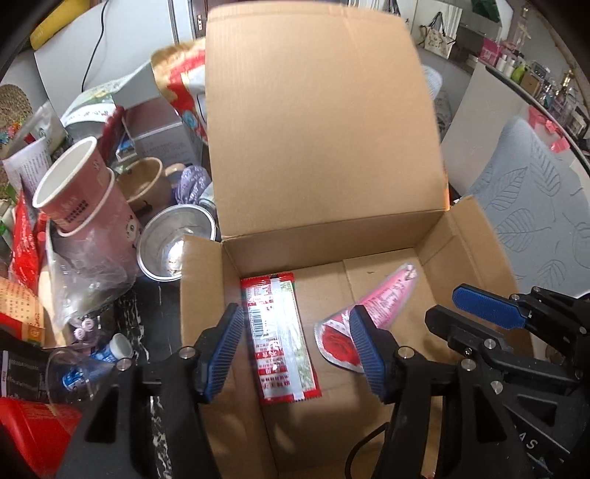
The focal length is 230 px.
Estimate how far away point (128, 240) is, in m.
0.19
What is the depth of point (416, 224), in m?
0.22
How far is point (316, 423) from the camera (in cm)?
17.7
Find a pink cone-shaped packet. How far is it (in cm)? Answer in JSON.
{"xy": [387, 299], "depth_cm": 22.9}
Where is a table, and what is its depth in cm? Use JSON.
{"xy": [159, 317], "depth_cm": 22.8}
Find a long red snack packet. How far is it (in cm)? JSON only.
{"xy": [280, 339], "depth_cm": 21.1}
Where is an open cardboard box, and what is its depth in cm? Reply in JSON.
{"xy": [321, 147], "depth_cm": 17.0}
